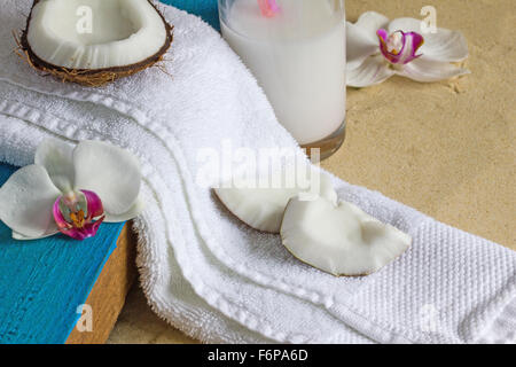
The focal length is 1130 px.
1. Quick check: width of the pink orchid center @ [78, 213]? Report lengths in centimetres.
~2.8 centimeters.
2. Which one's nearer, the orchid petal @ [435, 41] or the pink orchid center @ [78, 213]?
The pink orchid center.
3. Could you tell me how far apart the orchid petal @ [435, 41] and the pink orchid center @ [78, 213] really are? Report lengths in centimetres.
~34.9 centimeters.
